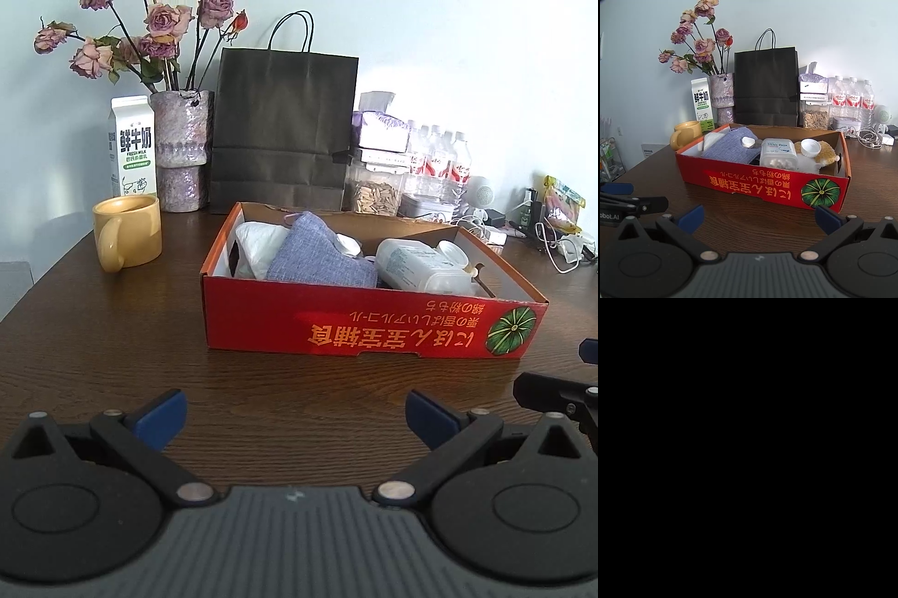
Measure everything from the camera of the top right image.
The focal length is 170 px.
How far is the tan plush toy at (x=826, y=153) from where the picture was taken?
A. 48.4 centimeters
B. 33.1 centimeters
B
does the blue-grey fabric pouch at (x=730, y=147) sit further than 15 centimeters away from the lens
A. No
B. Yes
B
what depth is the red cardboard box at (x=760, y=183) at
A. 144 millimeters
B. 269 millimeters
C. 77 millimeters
B
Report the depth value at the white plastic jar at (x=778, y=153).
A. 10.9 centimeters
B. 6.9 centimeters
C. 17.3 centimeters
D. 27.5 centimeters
D
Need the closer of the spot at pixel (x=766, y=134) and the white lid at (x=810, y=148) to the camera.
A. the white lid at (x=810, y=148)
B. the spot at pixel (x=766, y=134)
A
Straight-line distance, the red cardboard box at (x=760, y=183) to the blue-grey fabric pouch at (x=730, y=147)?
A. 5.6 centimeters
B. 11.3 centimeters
B
